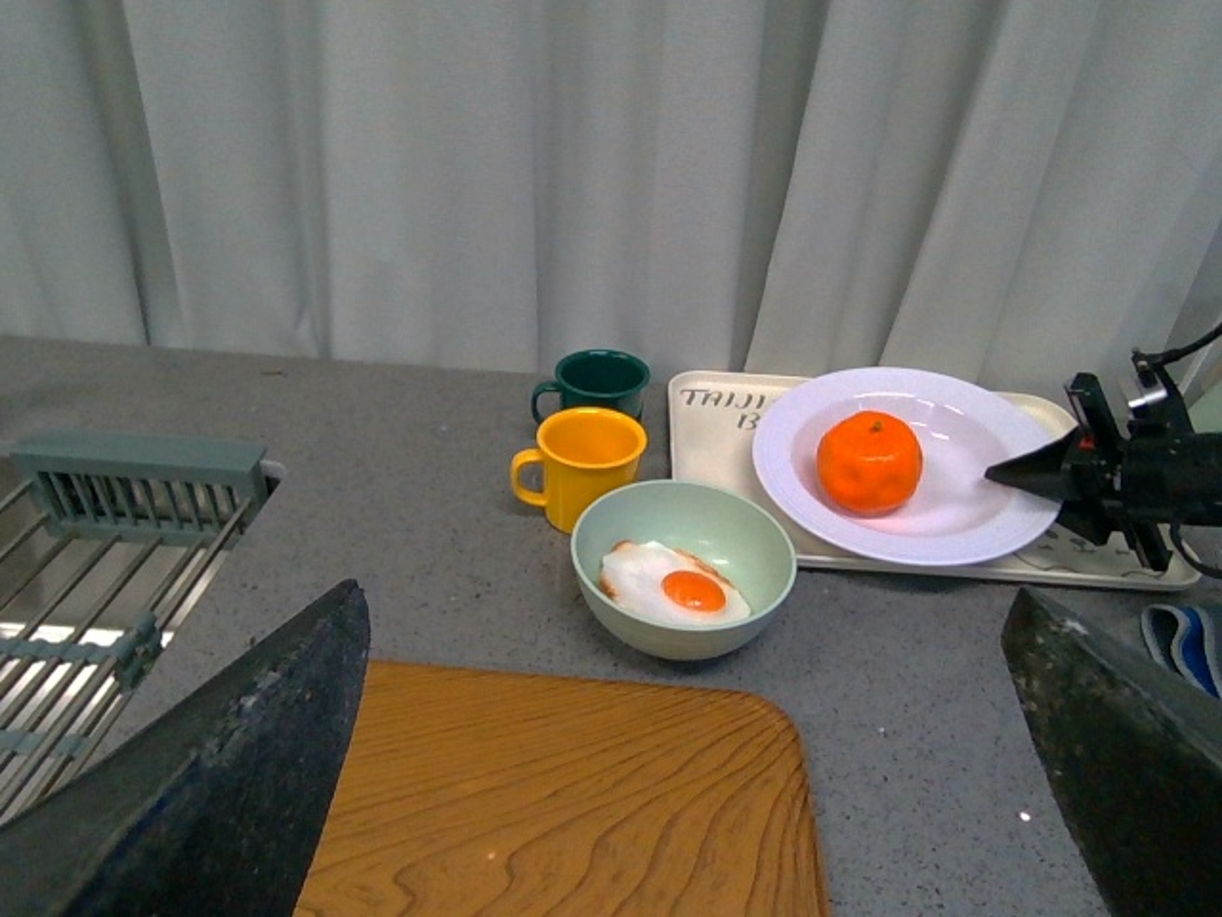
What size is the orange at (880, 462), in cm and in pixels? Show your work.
True span ≈ 7.4 cm
Endpoints: (818, 462), (923, 462)
Span in the image = 923 − 818 = 105 px
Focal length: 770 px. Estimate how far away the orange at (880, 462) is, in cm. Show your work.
Depth = focal length × true span / span in the image = 770 × 7.4 / 105 = 54.3 cm
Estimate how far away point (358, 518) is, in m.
0.553
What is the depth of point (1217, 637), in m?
0.470
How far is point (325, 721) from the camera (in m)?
0.086
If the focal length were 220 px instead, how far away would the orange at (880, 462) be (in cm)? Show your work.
Depth = focal length × true span / span in the image = 220 × 7.4 / 105 = 15.5 cm
